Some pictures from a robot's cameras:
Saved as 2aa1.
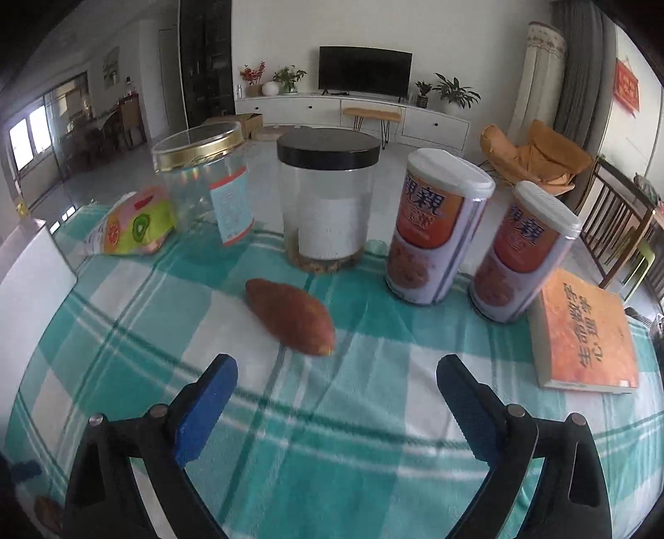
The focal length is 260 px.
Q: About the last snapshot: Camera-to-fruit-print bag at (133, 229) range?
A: approx. 222 millimetres
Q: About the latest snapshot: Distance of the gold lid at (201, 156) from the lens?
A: approx. 167 millimetres
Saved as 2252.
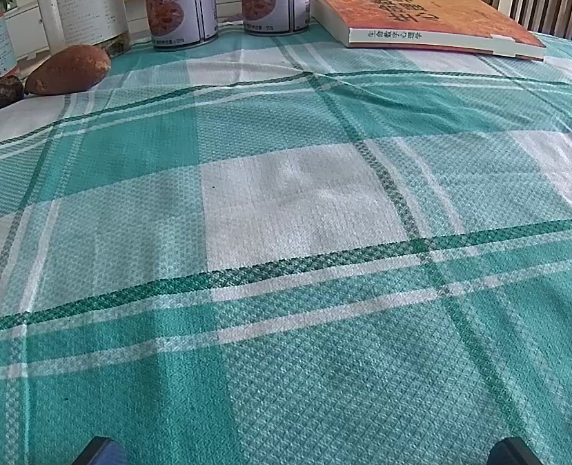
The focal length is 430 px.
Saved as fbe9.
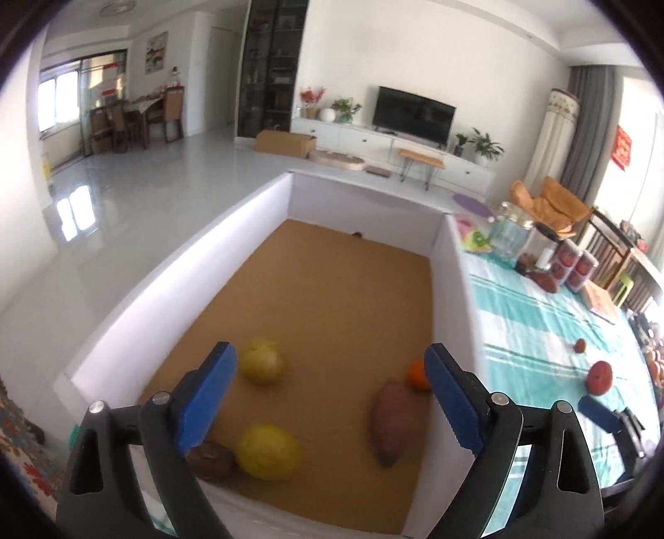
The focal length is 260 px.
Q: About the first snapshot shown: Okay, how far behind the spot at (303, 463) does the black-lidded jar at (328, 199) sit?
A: approx. 45 millimetres
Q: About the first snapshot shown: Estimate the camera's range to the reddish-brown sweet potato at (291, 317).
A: approx. 163 millimetres
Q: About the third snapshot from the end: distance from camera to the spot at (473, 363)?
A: approx. 180 millimetres
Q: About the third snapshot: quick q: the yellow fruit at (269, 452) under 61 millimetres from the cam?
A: no
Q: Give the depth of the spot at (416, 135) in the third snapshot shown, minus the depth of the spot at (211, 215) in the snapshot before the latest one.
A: 2242 millimetres
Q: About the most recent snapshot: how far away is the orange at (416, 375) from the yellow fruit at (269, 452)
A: approx. 161 millimetres
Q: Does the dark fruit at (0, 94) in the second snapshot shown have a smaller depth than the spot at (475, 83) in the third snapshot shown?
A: yes
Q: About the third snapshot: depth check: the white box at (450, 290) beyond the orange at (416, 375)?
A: yes
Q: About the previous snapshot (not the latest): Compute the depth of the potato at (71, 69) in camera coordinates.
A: approx. 284 millimetres
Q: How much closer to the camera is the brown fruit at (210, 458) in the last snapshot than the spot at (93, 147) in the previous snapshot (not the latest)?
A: 80 millimetres
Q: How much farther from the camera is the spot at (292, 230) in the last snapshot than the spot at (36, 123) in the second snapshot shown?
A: 176 millimetres
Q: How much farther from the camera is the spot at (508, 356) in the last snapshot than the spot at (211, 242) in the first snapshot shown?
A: 75 millimetres
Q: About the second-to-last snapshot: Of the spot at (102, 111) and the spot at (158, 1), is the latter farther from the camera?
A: yes
